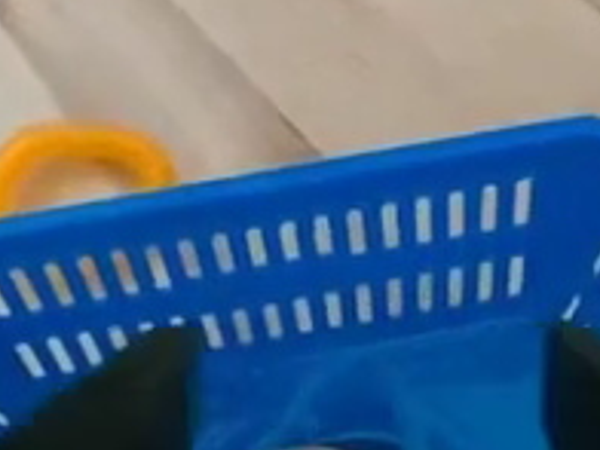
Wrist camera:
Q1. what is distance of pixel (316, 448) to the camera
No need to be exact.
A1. 217 mm.

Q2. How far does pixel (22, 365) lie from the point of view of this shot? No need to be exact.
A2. 224 mm.

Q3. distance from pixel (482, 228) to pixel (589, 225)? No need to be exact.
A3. 22 mm.

